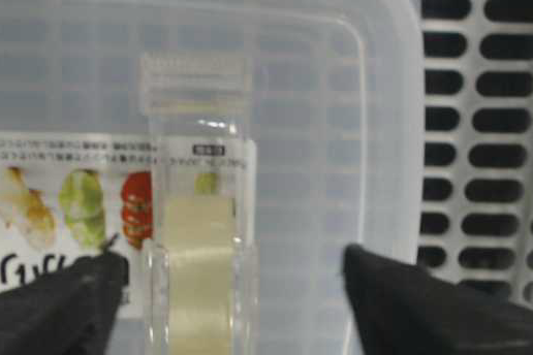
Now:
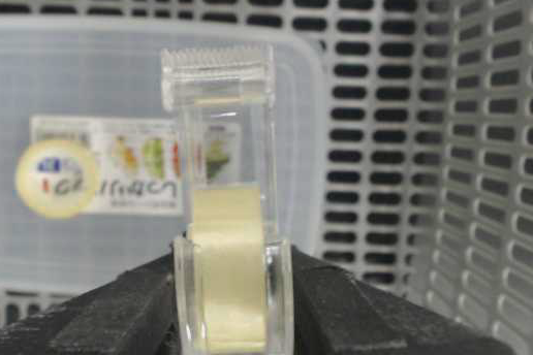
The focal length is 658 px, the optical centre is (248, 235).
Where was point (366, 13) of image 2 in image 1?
out of view
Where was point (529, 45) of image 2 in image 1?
out of view
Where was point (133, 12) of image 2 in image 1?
out of view
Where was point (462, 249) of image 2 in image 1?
out of view
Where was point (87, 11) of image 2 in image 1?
out of view
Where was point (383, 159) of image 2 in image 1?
[486, 192]
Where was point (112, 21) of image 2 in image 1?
out of view
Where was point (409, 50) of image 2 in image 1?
out of view
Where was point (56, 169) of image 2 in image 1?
out of view
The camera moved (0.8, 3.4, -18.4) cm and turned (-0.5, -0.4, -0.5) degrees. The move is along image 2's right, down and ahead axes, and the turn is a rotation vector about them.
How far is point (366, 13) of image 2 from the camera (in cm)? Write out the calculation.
In image 1: out of view, so can't triangulate
Depth ≈ 43.4 cm
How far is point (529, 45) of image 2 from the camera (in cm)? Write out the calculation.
In image 1: out of view, so can't triangulate
Depth ≈ 35.0 cm
